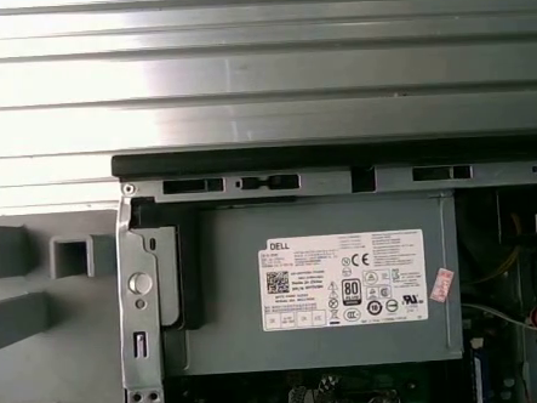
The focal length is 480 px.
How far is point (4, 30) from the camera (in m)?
0.381
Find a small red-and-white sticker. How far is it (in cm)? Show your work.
Location: (441, 283)
Opposite edges: (437, 301), (447, 270)
Size in pixels = sqrt((447 - 437)^2 + (301 - 270)^2) = 33 px
Physical size ≈ 1.5 cm
Distance = focal length * physical size / size in pixels = 480 * 1.5 / 33 = 21.8 cm
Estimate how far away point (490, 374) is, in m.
0.353
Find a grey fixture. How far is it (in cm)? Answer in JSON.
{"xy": [80, 384], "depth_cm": 36.8}
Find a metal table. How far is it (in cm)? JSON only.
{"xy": [261, 45], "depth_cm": 38.4}
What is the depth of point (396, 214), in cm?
22.5
